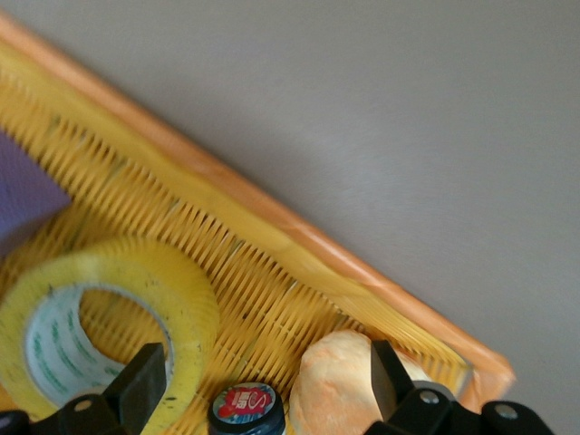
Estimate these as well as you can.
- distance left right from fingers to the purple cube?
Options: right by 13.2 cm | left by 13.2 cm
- left by 13.2 cm
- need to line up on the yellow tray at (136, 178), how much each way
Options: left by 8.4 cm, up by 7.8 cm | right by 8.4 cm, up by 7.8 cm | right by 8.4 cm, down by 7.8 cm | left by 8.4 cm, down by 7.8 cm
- left by 8.4 cm, up by 7.8 cm
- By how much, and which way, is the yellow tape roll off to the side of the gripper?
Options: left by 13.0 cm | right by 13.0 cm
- left by 13.0 cm
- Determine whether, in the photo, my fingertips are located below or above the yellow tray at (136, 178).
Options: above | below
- below
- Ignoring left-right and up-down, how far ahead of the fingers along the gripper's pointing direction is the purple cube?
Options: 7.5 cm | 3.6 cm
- 3.6 cm
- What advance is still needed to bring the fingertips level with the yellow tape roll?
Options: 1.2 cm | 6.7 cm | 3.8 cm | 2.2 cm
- 3.8 cm
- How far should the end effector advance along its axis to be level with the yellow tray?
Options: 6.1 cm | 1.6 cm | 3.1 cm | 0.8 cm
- 6.1 cm
